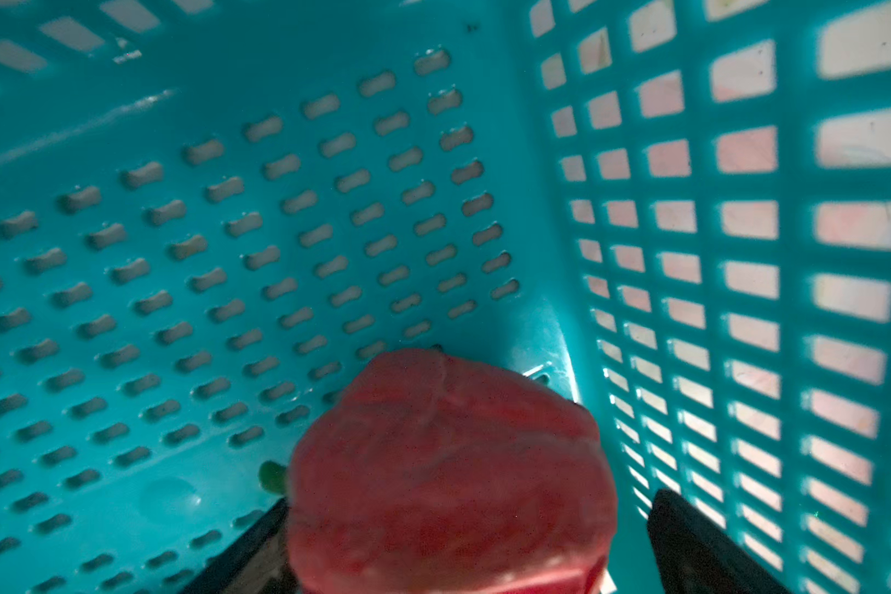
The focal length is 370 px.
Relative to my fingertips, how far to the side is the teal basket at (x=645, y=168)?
1.4 inches to the right.
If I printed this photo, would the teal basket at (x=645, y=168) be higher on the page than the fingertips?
Yes.
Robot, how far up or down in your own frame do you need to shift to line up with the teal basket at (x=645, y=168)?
3.0 inches up.
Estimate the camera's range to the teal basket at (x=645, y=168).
~3.0 inches.
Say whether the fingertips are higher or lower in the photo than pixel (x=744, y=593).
Higher.
